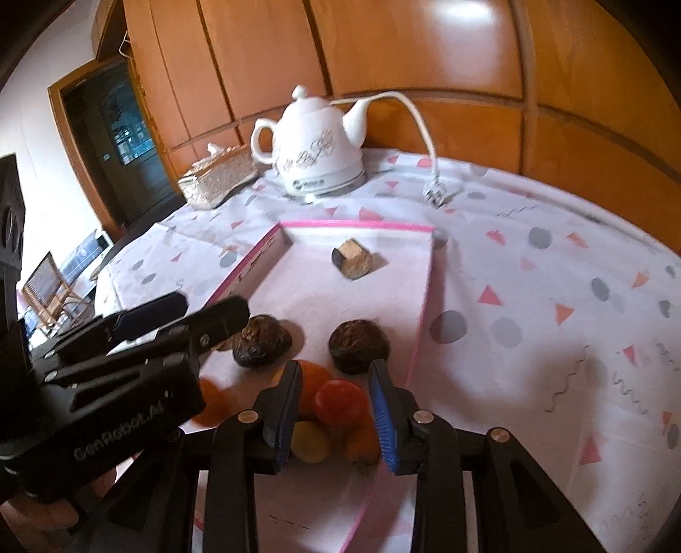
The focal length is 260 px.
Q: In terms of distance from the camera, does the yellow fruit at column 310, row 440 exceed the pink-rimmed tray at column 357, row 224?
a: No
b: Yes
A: a
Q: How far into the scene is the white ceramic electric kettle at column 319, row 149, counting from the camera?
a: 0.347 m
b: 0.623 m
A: a
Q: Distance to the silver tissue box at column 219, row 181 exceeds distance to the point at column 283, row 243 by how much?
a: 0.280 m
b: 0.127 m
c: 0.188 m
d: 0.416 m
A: c
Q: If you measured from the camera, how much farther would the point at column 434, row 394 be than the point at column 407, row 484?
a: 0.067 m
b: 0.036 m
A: b
